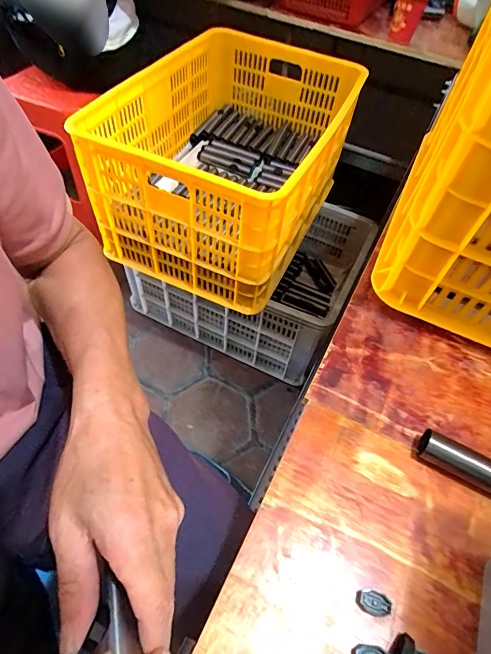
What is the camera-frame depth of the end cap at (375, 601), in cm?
27.4
